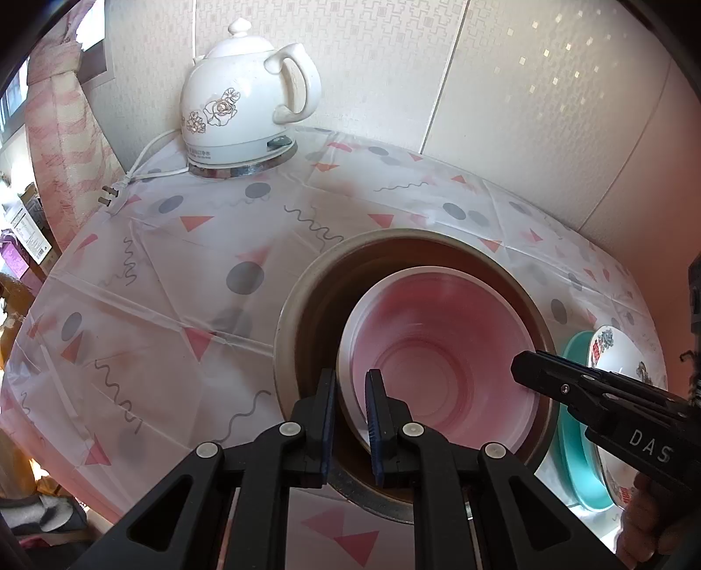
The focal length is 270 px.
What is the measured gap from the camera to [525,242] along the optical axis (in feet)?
0.964

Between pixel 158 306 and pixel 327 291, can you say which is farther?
pixel 158 306

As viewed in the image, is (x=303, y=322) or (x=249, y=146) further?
(x=249, y=146)

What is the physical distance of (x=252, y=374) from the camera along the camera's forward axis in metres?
0.161

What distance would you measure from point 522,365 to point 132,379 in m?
0.251

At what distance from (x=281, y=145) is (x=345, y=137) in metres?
0.126

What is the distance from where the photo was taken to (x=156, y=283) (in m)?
0.182

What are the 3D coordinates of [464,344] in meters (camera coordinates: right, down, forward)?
(0.078, 0.026, 0.169)

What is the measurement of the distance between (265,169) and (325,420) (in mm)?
297

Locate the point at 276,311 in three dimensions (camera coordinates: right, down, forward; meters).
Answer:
(-0.051, 0.004, 0.188)

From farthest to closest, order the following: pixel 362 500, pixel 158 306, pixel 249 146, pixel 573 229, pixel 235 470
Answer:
pixel 573 229 → pixel 249 146 → pixel 158 306 → pixel 362 500 → pixel 235 470

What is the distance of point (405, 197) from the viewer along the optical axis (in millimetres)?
289

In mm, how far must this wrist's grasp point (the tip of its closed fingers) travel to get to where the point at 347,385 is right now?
17

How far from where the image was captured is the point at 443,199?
11.98 inches

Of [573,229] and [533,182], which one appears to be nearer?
[533,182]

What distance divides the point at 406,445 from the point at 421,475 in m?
0.014

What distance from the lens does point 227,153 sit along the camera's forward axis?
246mm

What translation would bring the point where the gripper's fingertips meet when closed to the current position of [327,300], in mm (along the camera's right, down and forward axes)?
(-11, -38, 17)

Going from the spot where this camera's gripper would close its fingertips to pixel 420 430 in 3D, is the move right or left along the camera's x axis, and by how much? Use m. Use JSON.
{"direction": "right", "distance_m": 0.023}

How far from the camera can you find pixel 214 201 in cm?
24.2

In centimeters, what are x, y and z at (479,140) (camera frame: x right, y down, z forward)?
(21.0, -26.5, 33.3)

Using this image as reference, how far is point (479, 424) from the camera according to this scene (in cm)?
14.5

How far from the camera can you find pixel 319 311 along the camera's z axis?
0.142 meters

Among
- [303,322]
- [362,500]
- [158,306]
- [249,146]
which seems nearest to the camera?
[362,500]

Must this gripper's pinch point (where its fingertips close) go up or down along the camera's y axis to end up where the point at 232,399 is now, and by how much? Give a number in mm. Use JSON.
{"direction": "down", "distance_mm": 23}

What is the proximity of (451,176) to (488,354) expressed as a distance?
302 mm

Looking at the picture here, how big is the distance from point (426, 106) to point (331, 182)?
0.688 feet
